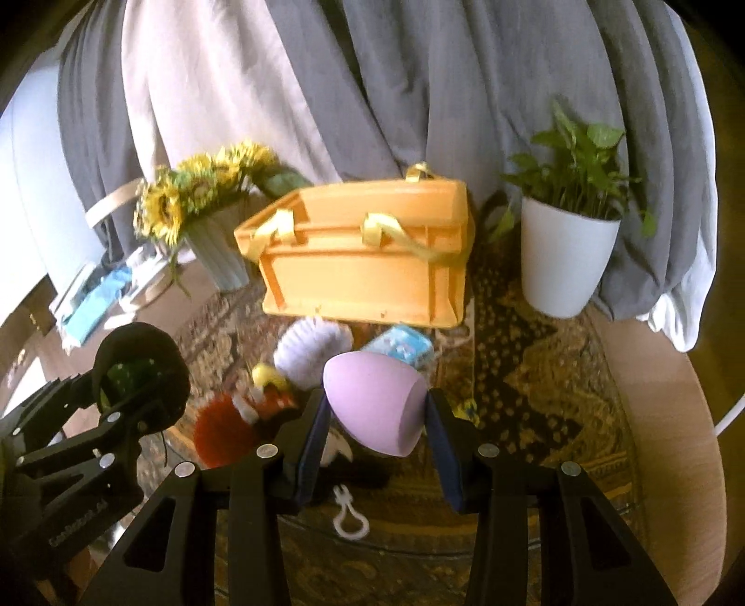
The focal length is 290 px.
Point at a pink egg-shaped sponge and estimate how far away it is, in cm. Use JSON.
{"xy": [376, 394], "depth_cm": 10.3}
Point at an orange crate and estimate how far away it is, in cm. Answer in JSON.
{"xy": [329, 274], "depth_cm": 35.4}
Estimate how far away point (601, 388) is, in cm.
24.8
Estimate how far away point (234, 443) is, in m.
0.198
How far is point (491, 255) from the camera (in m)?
0.463
